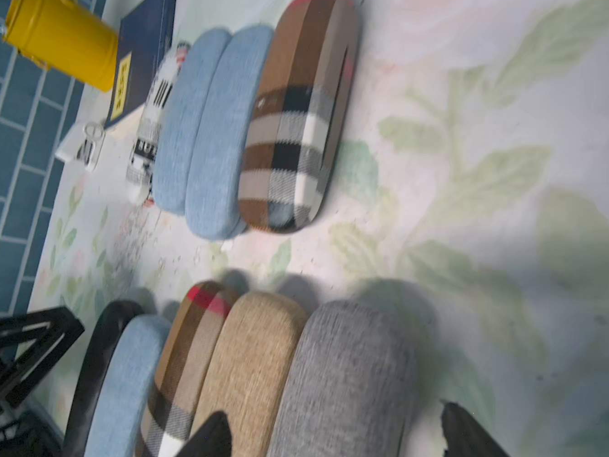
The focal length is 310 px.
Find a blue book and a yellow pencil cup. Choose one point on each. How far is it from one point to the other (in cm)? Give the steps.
Blue book: at (148, 23), depth ≈ 42.5 cm
Yellow pencil cup: at (57, 35), depth ≈ 42.1 cm
Difference across the image ≈ 12.4 cm
Depth difference = 42.5 − 42.1 = 0.4 cm
Distance = √(difference across the image² + depth difference²) = √(12.4² + 0.4²) = 12.4 cm
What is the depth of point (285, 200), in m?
0.18
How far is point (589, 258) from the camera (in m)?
0.13
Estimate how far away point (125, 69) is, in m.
0.44
